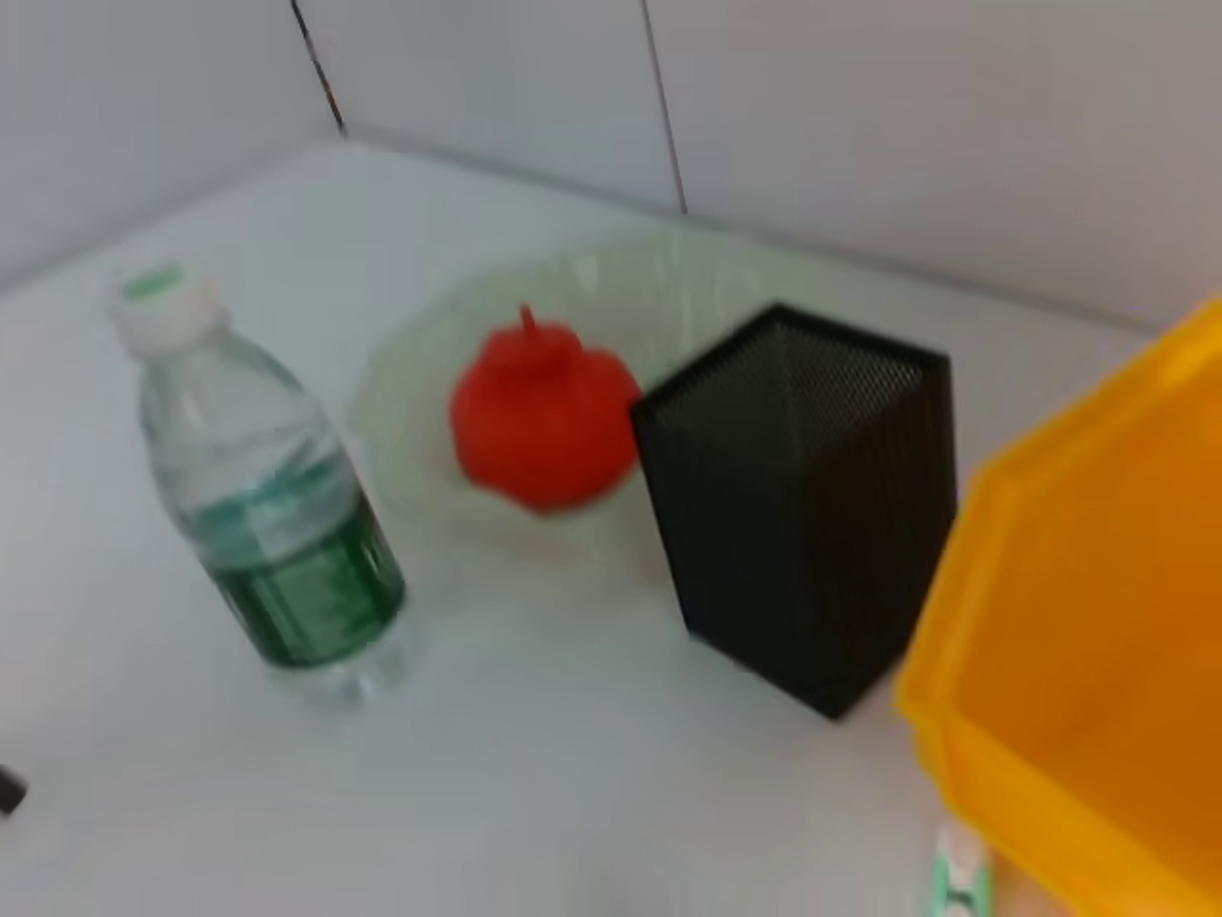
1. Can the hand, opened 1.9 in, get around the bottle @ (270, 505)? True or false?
false
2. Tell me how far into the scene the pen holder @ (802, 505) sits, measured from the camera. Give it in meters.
Estimated at 0.323 m.
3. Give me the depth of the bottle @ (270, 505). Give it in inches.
The depth is 15.1 in.
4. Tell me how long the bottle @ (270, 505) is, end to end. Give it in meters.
Maybe 0.160 m.
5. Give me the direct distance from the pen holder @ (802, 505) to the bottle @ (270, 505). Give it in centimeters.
I'd say 17.8 cm.
